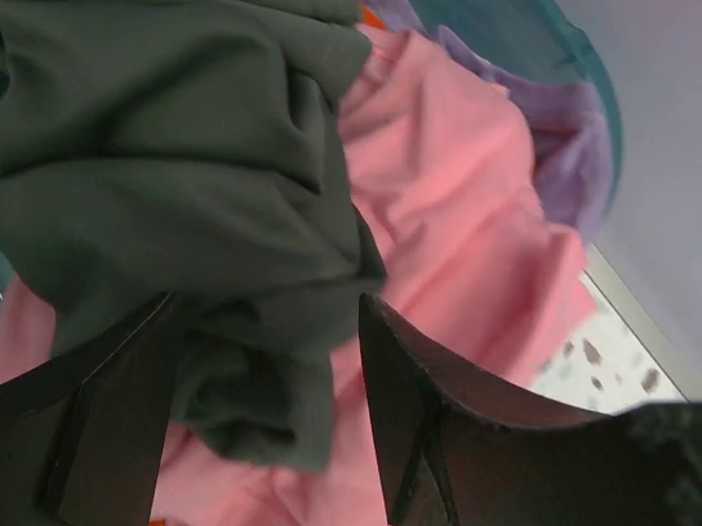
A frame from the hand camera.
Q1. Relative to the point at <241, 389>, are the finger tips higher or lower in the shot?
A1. higher

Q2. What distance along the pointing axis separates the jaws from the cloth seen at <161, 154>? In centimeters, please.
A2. 4.2 cm

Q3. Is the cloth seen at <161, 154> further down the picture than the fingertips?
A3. no

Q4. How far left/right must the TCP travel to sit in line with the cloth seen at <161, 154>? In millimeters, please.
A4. left 34 mm

